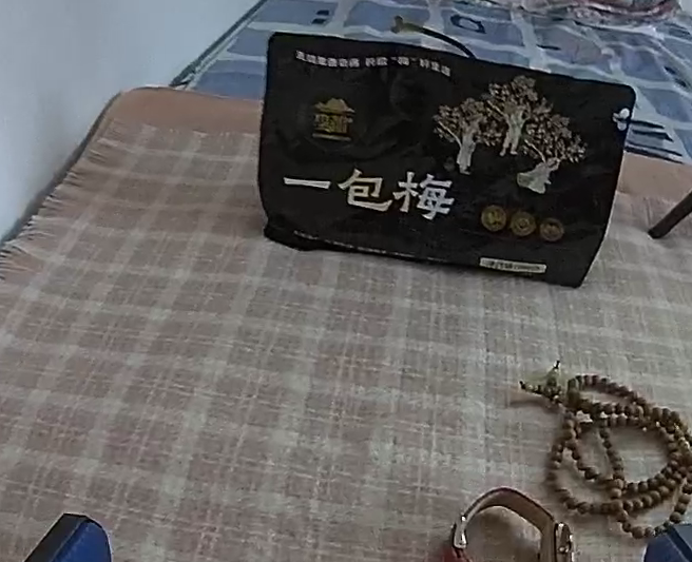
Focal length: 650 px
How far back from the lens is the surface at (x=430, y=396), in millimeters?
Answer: approx. 356 mm
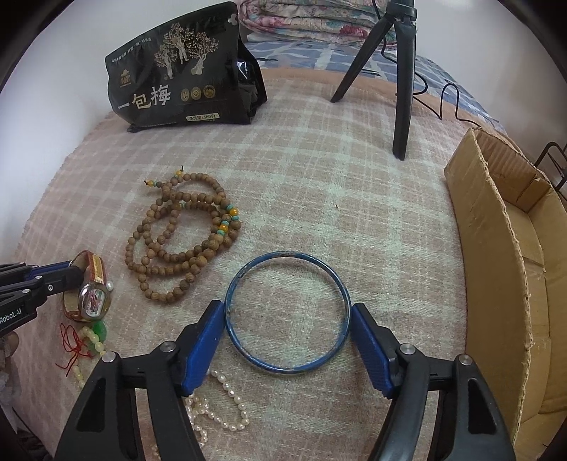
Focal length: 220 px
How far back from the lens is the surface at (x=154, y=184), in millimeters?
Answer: approx. 168 mm
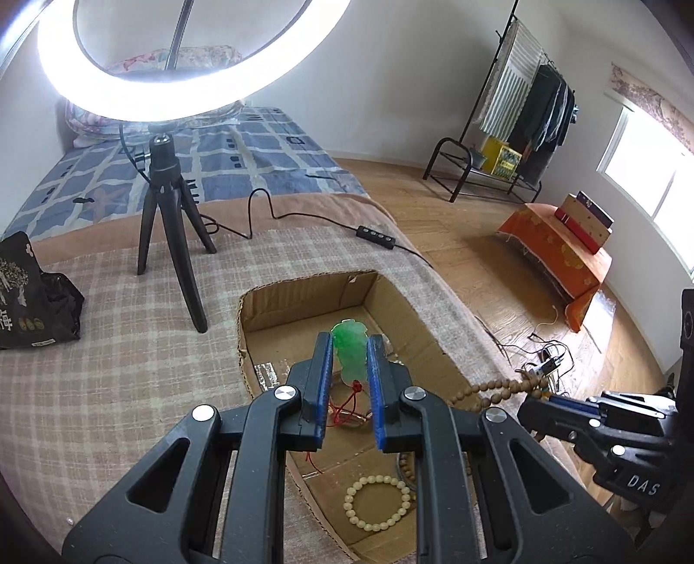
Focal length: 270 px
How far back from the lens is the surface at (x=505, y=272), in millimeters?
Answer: approx. 1204 mm
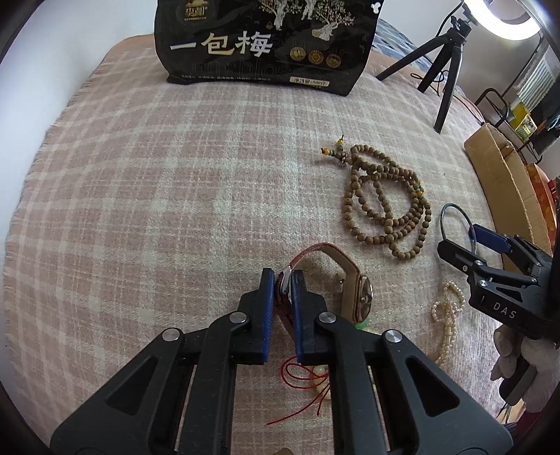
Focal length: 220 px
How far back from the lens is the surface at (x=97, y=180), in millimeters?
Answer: approx. 138 mm
